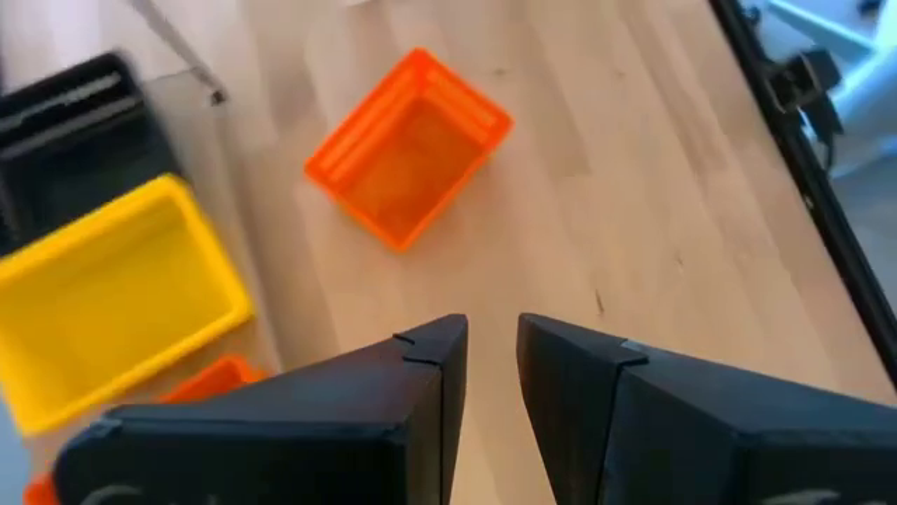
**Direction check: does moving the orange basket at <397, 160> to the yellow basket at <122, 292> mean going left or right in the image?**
left

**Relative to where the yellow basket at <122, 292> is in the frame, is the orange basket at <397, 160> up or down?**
up

